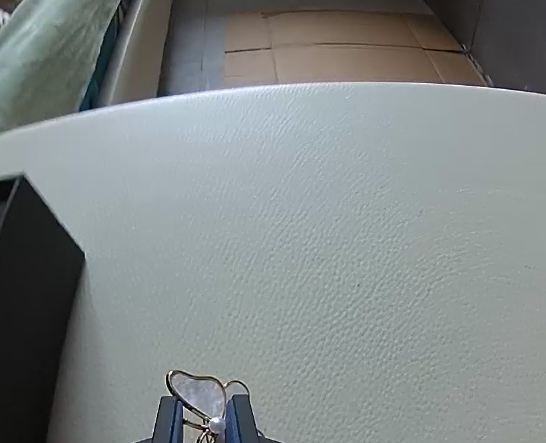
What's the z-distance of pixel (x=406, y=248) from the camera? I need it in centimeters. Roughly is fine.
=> About 17 centimeters
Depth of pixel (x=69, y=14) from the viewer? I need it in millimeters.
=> About 410 millimeters
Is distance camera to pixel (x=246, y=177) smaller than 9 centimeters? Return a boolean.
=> False
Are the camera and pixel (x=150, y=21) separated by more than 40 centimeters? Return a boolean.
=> True
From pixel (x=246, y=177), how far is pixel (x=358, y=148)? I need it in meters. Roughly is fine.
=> About 0.06 meters
